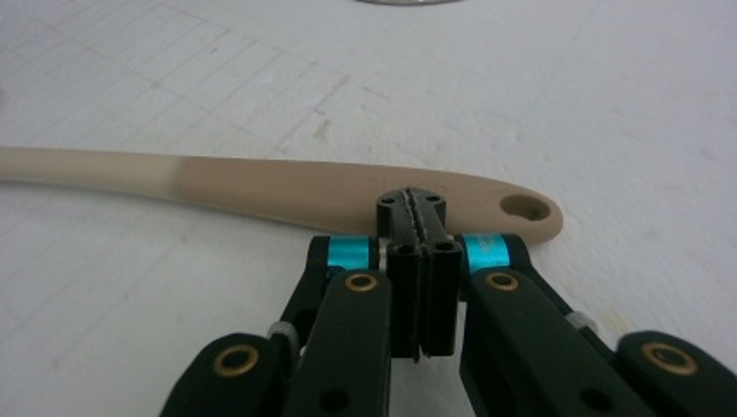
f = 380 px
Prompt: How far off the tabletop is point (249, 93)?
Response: 0.0 centimetres

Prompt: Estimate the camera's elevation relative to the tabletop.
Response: 10.5 centimetres

